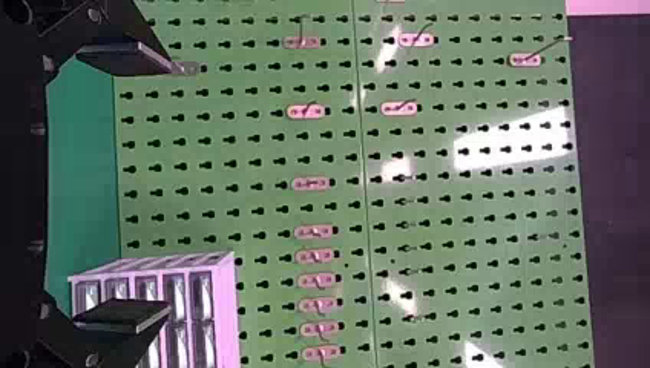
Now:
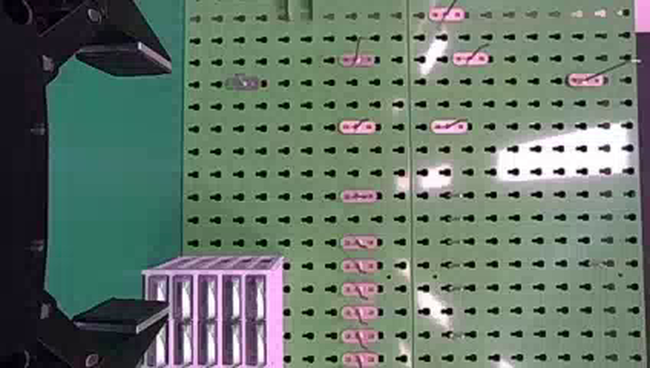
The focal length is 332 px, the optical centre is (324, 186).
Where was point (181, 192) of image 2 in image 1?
[117, 189]
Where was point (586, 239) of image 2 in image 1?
[533, 214]
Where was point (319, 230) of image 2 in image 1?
[271, 222]
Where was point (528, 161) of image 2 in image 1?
[476, 141]
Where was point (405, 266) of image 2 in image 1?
[362, 252]
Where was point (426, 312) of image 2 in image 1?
[386, 297]
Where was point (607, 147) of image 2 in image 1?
[548, 124]
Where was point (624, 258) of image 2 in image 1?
[567, 229]
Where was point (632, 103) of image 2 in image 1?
[567, 81]
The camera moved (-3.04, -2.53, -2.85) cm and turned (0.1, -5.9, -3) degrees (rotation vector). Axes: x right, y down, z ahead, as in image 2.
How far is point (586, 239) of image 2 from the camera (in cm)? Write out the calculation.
Match in image 1: (533, 214)
Lens distortion: small
Without the rotation = (533, 214) rotated by (-0.1, 5.9, 3) degrees = (582, 229)
Shift in y = 229 - 239 = -10 px
Pixels from centre = 229 - 186 = 43 px
Depth = (focal length * move down - pixels from centre * move ahead) / shift = (332 * (-2.53) - 43 * (-2.85)) / (-10) = (-839.96 - (-122.55)) / (-10) = -717.41 / (-10) = 71.7 cm
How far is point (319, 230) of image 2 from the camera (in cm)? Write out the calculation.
Match in image 1: (271, 222)
Lens distortion: small
Without the rotation = (271, 222) rotated by (-0.1, 5.9, 3) degrees = (304, 220)
Shift in x = 304 - 319 = -15 px
Pixels from centre = 304 - 324 = -20 px
Depth = (focal length * move right - pixels from centre * move ahead) / shift = (332 * (-3.04) - (-20) * (-2.85)) / (-15) = (-1009.28 - 57) / (-15) = -1066.28 / (-15) = 71.1 cm
